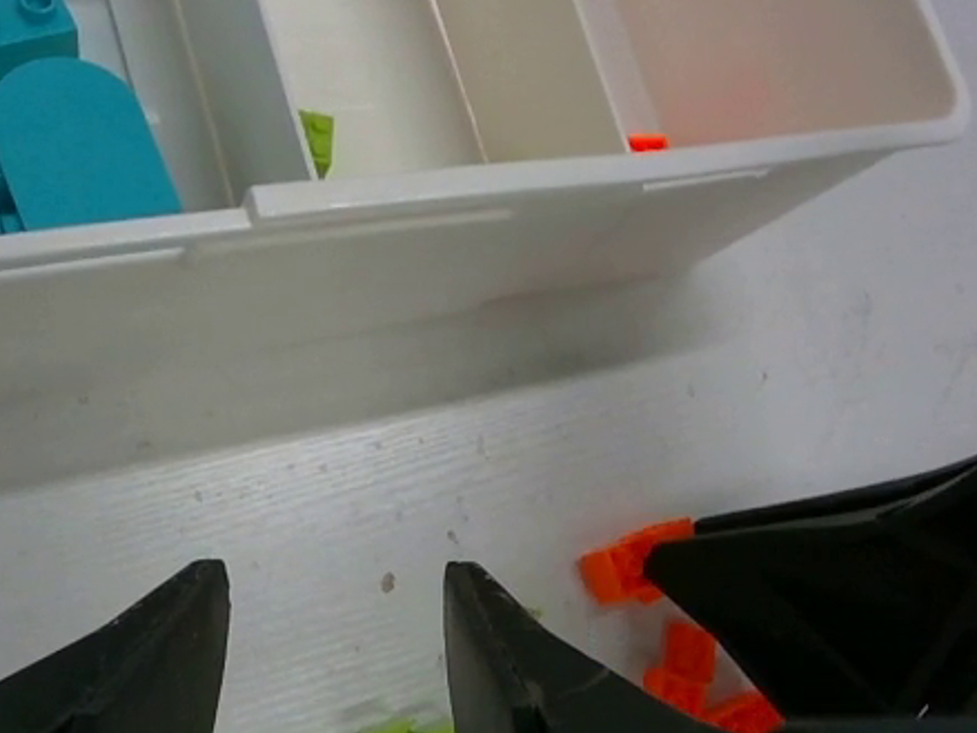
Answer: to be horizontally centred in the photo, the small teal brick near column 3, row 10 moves right.
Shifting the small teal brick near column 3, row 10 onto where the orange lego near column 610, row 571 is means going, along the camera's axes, 16.9 cm right, 15.2 cm down and 3.0 cm forward.
